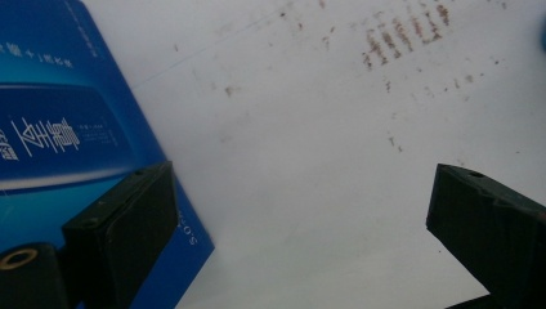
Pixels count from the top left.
How far is the spot at (39, 186) from where the picture was taken? Measure in cm.
=> around 12.9 centimeters
How far off is the spot at (258, 102) from whoever took this picture? Measure in cm.
=> around 23.9 centimeters
From the spot at (480, 231), how far is the spot at (144, 138)? Measure in cm.
=> around 23.0 centimeters
